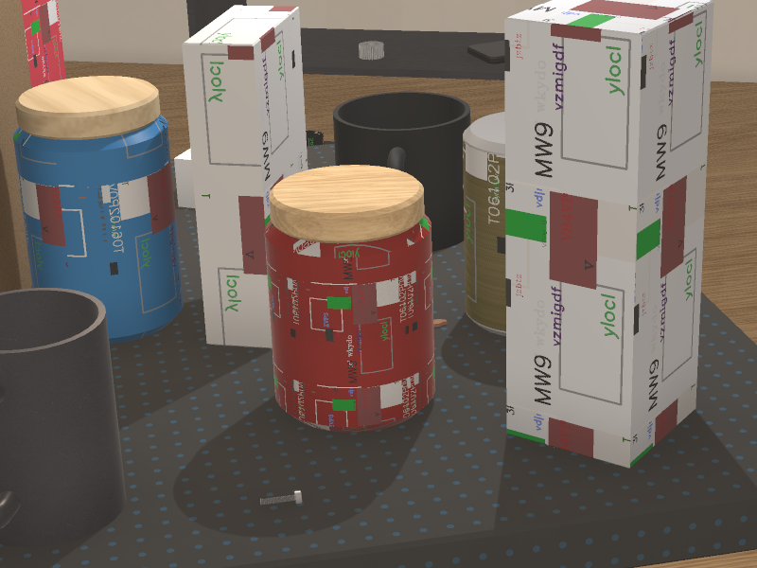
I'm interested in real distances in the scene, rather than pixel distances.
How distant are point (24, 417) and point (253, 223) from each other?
8.45 inches

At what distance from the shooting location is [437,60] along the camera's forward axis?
1.909m

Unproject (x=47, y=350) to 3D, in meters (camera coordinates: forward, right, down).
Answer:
(0.662, -0.136, 0.028)

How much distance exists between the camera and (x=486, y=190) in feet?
2.787

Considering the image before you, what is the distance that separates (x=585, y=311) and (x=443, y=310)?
0.658ft

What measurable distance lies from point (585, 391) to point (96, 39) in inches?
151.64

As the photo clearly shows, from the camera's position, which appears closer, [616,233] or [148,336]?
[616,233]

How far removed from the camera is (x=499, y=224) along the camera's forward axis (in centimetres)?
85.2

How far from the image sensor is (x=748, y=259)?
293.3 cm

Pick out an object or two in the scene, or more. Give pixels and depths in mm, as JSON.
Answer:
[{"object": "box", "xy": [242, 156], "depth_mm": 835}]

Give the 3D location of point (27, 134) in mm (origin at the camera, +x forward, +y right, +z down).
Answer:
(856, -187, -79)

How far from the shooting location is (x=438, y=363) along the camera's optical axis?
850 mm

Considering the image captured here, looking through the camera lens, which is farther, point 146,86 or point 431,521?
point 146,86

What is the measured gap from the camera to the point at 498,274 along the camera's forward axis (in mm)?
863

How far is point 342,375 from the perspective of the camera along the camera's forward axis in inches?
30.06

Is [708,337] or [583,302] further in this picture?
[708,337]

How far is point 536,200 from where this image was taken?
2.357 feet

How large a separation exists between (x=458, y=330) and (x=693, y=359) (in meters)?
0.157
